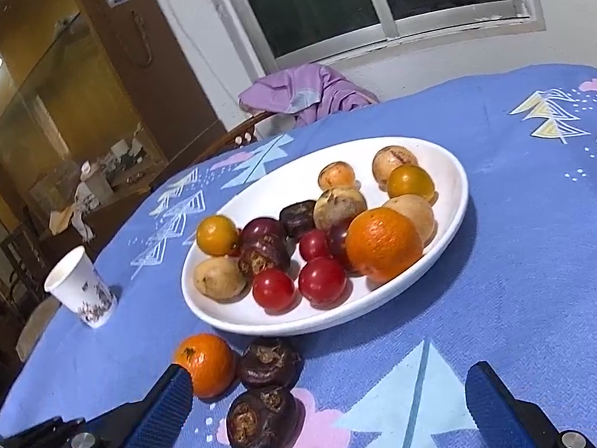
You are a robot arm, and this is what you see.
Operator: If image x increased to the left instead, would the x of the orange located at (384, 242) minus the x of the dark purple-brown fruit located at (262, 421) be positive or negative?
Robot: negative
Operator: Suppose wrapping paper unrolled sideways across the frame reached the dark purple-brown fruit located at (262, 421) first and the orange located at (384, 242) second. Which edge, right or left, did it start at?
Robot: left
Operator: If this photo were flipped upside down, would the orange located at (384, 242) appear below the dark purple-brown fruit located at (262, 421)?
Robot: yes
